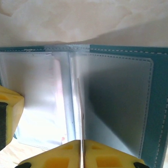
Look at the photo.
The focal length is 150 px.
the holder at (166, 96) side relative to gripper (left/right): Right
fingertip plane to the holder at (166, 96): 0.9 in
